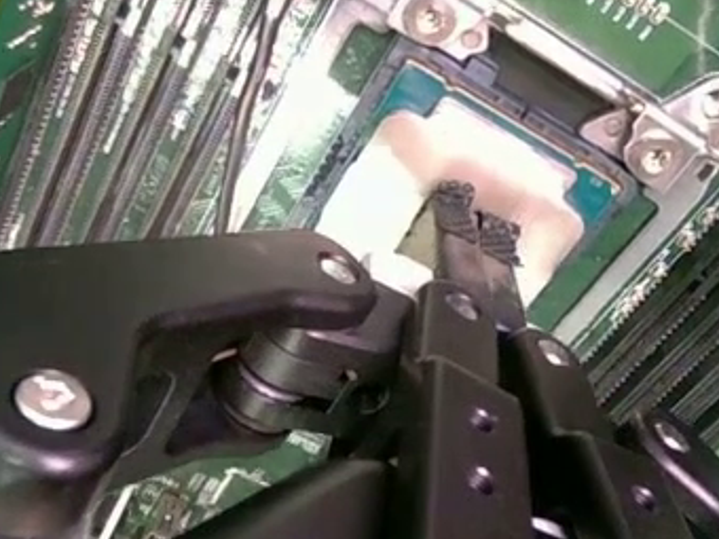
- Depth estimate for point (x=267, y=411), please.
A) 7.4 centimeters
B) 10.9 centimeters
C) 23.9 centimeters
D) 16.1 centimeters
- B
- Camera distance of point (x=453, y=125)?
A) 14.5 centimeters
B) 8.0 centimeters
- A
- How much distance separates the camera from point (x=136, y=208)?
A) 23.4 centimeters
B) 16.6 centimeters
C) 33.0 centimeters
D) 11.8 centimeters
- B
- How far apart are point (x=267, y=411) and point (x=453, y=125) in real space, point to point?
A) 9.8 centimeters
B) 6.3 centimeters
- B
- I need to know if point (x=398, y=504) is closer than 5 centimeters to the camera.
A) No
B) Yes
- A
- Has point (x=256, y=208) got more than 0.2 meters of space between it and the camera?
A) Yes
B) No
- B
